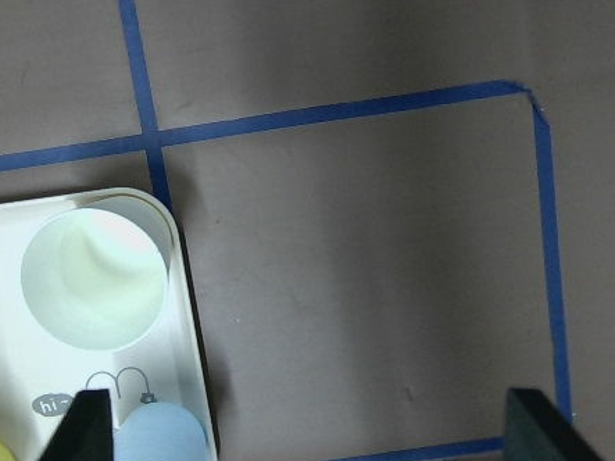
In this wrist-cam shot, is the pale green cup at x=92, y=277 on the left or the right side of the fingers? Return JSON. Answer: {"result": "left"}
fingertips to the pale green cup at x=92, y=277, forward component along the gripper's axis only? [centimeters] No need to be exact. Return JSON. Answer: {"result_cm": 24}
